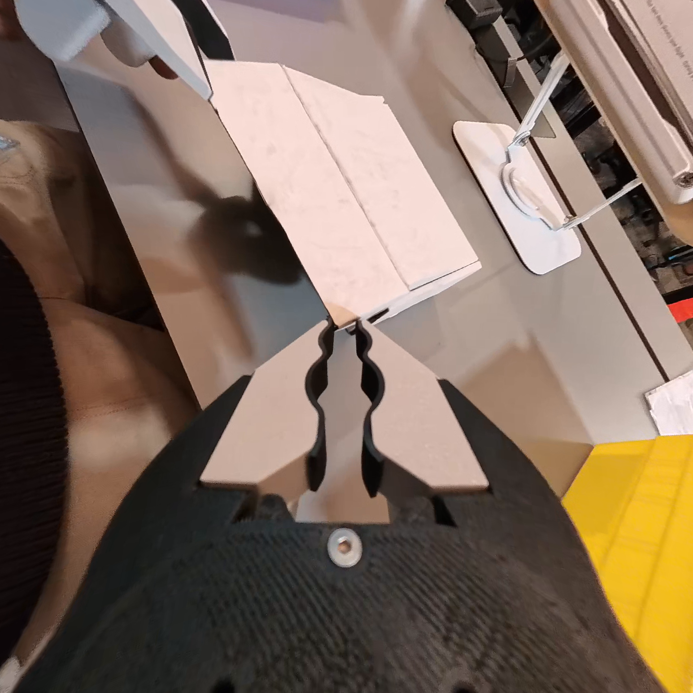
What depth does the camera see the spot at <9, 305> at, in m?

Approx. 0.174 m

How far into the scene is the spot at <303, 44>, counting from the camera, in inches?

Approx. 11.5 in

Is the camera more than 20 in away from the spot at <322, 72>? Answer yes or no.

No

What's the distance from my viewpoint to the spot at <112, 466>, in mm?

Approx. 197 mm

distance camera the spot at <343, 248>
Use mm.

Approx. 148 mm

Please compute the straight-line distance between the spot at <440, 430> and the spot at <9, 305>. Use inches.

Approx. 9.9 in

